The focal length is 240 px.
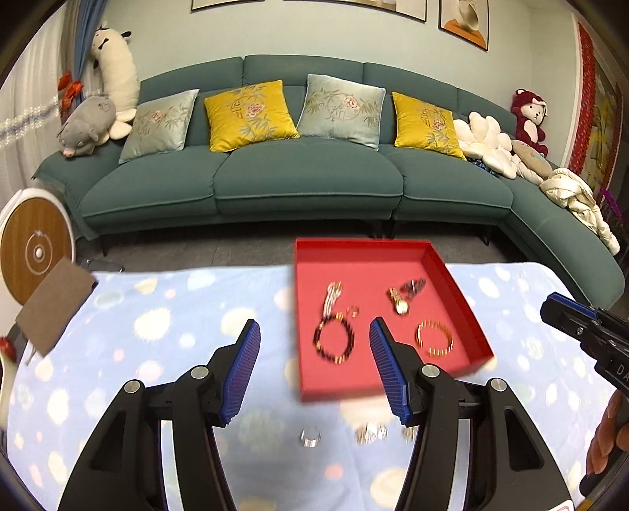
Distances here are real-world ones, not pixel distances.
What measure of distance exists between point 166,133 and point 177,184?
43.3 centimetres

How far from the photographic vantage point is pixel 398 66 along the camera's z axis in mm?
1118

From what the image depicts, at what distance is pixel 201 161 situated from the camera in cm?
84.3

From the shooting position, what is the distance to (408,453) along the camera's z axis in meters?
0.190

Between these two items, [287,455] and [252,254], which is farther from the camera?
[252,254]

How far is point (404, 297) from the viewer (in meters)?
0.365

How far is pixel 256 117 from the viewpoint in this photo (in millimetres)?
958

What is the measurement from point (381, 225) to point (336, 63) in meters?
1.010

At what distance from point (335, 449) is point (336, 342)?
13.7 centimetres

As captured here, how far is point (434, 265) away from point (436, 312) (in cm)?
8.5

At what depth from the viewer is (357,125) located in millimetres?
1030

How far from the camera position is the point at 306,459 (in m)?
0.189

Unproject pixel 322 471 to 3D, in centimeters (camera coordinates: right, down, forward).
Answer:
(0.7, 20.8, 17.8)

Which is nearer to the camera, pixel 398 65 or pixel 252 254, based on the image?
pixel 252 254

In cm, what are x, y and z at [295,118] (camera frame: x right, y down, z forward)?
(-10.2, -73.7, 107.6)

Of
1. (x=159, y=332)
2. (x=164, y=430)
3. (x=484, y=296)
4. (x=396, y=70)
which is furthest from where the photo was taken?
(x=396, y=70)

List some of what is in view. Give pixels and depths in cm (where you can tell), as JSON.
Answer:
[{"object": "pale chain", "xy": [332, 297]}, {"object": "dark clip", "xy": [413, 286], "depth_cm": 36.7}, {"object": "spotted blue cloth", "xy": [157, 354], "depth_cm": 25.8}, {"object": "dark beaded bracelet", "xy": [334, 337]}, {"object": "red tray", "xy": [460, 299], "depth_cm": 31.1}, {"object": "small ring", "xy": [354, 311]}]

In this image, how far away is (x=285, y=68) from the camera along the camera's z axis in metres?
1.038
